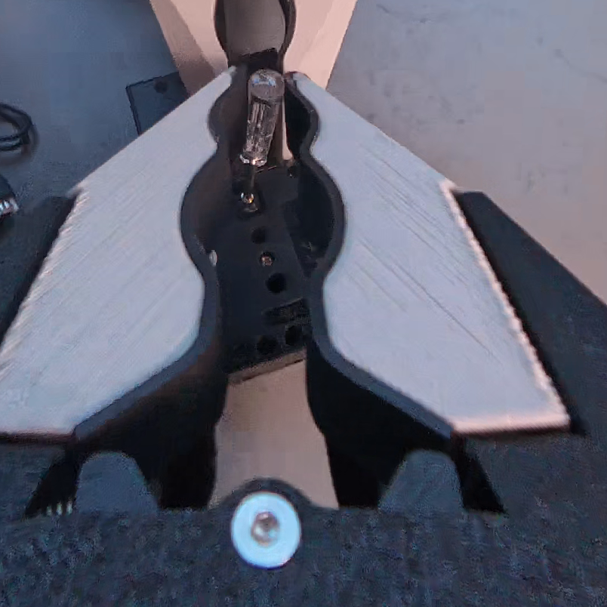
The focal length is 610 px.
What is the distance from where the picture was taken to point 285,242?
0.189 meters

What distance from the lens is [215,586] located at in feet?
0.184

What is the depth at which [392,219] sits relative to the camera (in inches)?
3.61

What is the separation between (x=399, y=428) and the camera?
0.241 ft

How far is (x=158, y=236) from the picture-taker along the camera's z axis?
8.7 cm

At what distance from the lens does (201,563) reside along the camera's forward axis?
0.057m

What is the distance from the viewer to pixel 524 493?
0.218 feet

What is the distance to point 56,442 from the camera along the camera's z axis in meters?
0.068
